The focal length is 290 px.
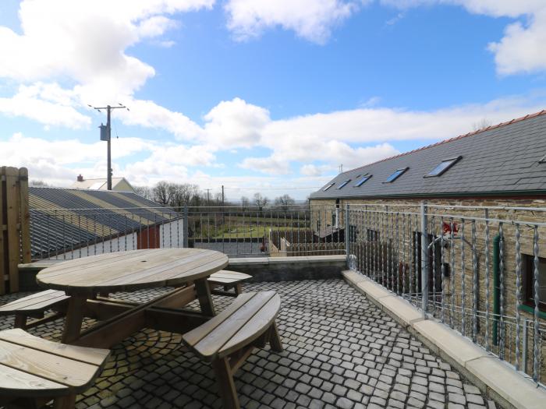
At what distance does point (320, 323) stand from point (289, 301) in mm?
783

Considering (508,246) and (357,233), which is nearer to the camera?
(357,233)

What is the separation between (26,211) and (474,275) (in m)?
5.76

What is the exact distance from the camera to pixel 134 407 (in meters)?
1.85

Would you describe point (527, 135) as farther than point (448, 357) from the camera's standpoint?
Yes

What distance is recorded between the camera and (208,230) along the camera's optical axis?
15.6 ft

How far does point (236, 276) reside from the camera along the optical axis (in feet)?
11.3

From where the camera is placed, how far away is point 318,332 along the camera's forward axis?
285 centimetres

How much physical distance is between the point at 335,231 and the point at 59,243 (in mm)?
9669

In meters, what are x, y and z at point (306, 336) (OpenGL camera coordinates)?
(0.31, -1.24, -2.76)

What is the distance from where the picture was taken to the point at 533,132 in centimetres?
902

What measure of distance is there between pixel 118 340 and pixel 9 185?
3.35 m

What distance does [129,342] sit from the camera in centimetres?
271

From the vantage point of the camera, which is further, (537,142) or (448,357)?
(537,142)

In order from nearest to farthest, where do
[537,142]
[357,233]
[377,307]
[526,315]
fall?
[377,307] → [357,233] → [526,315] → [537,142]

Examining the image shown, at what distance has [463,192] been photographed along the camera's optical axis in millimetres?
8695

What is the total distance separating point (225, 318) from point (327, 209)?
3.50 metres

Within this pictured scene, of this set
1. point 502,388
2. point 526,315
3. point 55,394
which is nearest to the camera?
point 55,394

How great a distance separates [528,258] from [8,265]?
10114 mm

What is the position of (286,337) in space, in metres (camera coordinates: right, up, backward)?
(0.13, -1.25, -2.76)

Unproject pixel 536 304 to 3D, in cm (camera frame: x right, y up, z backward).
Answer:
(166, -63, -186)

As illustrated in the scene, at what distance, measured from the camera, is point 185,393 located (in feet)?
6.47

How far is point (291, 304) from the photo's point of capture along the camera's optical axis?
3.63m
